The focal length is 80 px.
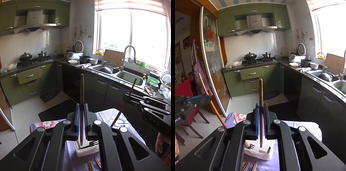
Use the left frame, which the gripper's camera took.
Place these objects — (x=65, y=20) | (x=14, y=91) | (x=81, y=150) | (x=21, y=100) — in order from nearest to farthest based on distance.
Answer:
(x=81, y=150), (x=14, y=91), (x=21, y=100), (x=65, y=20)

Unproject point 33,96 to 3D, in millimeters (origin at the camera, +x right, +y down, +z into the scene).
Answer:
(-1159, 260, 1592)

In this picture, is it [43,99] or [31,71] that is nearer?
[31,71]

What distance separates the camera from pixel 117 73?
41.08 inches

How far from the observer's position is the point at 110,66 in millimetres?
1306

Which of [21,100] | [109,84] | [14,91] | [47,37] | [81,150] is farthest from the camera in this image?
[47,37]

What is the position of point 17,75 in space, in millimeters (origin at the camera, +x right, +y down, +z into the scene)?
(-1178, -182, 1084)

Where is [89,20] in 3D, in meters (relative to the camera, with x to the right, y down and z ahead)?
(0.103, -1.369, 1.343)

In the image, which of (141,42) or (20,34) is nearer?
(141,42)

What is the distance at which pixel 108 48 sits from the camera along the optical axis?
57.96 inches

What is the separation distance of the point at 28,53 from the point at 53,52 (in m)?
0.851

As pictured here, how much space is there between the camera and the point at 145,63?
40.11 inches

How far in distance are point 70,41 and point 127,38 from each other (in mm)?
1335

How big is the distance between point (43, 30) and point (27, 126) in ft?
7.246

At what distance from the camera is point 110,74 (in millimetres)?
985

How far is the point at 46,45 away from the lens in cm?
185.5

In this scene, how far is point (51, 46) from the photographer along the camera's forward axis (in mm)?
1967

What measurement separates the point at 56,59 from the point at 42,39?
74.6 cm

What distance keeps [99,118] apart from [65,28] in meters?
2.232

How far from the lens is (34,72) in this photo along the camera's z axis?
1.316 m

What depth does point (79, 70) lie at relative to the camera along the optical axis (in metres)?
1.204

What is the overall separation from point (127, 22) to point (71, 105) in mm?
1904
